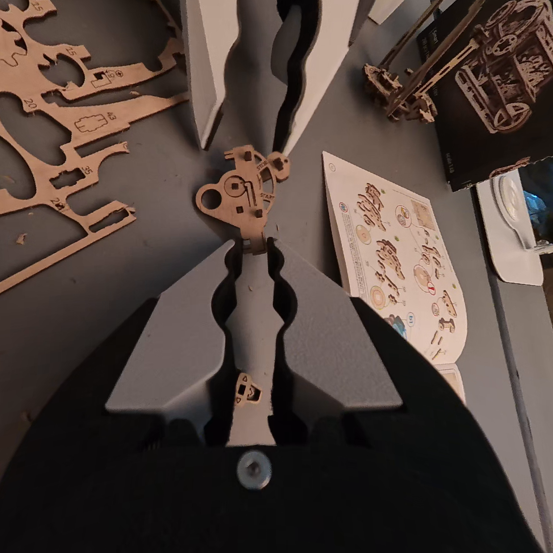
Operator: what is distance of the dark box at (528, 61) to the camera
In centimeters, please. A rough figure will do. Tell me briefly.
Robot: Close to 26 centimetres.
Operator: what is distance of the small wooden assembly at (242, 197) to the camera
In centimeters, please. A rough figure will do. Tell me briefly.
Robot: Close to 15 centimetres.
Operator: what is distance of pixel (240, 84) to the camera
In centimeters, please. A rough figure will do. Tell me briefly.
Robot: Close to 18 centimetres.
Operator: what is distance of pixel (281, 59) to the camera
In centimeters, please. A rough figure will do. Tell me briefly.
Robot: Close to 17 centimetres.
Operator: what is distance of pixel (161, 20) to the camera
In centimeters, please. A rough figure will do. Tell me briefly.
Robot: Close to 15 centimetres.
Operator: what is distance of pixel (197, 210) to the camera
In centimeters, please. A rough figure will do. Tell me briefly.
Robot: Close to 14 centimetres.
